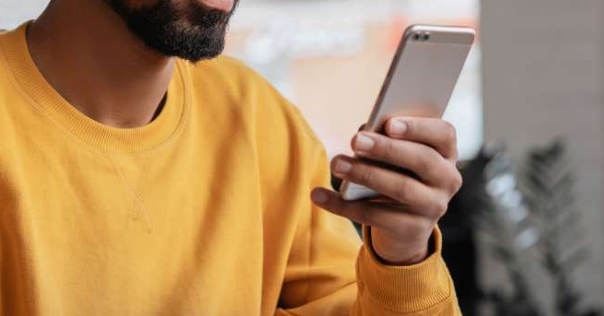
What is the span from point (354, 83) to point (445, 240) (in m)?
2.13

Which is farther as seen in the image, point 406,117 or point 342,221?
point 342,221

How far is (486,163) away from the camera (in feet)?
9.48

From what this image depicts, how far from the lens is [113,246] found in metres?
1.05

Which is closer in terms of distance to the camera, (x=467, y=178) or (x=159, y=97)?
(x=159, y=97)

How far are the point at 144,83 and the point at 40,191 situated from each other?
15cm

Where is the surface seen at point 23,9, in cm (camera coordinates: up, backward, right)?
(62, -498, -116)

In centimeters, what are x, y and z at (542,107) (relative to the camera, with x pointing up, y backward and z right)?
(14, -334, 66)

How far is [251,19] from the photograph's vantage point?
4912 millimetres

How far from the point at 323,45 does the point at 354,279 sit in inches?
146

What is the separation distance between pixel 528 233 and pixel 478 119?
4.47ft

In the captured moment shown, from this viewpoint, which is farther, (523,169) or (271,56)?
(271,56)

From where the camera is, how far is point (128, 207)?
1061 millimetres

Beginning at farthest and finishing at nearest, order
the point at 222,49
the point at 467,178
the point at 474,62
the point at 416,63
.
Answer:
the point at 474,62 > the point at 467,178 > the point at 222,49 > the point at 416,63

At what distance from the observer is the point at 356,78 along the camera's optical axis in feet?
16.1

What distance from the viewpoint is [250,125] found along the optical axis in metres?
1.19

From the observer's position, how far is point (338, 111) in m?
4.94

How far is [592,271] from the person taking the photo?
330 cm

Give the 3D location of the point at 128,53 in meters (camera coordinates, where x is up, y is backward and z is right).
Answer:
(0.09, -1.10, -0.16)

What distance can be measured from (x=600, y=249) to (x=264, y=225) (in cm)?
226

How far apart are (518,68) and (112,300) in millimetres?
2481

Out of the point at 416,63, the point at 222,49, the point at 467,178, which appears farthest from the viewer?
the point at 467,178

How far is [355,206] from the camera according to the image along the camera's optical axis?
99 cm
